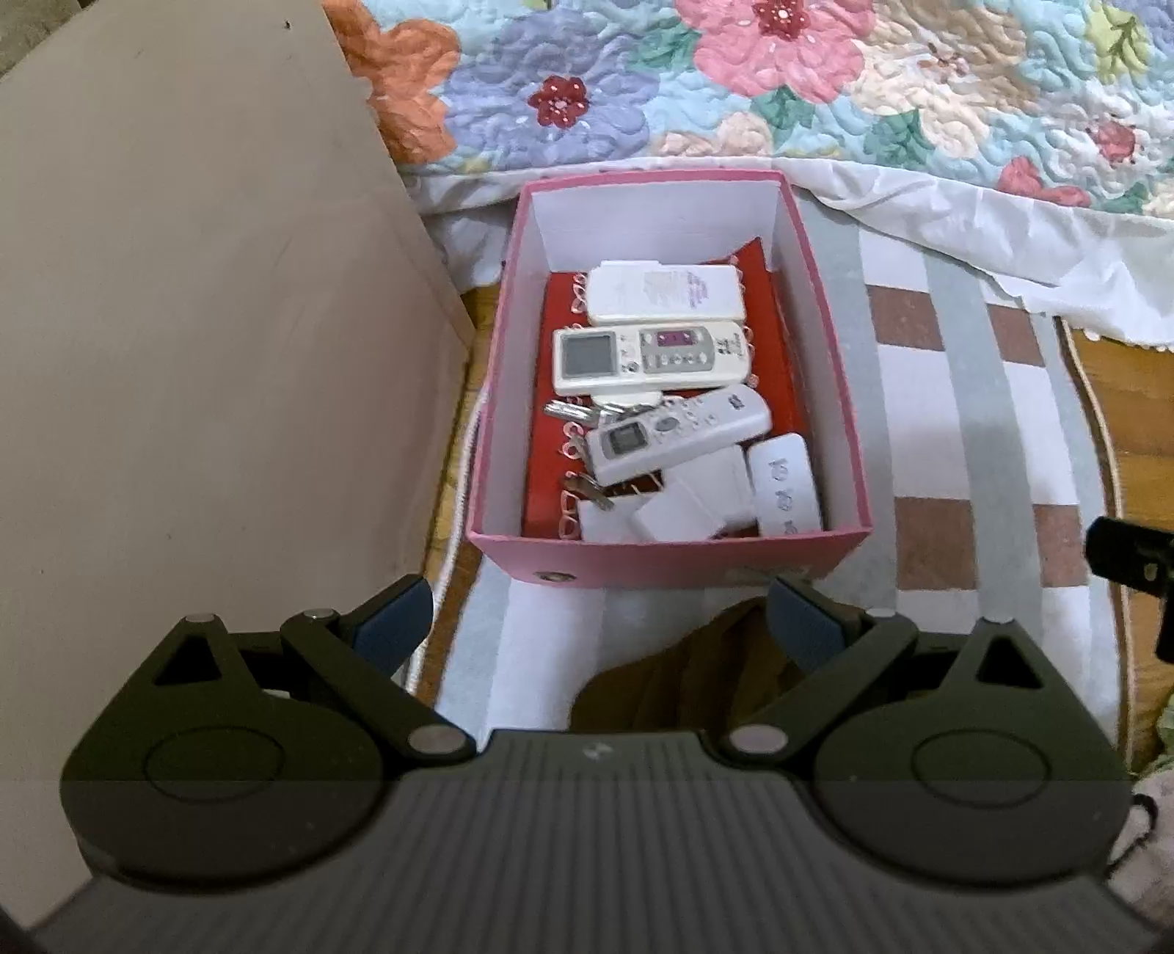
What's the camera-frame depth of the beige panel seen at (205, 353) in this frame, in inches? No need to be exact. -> Approx. 7 in.
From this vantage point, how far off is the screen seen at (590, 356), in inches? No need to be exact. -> Approx. 15 in.
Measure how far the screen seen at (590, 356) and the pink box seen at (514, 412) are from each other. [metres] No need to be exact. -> Approx. 0.07 m.
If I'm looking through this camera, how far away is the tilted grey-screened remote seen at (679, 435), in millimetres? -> Approx. 351 mm.
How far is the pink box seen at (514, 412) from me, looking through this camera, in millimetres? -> Approx. 360 mm.
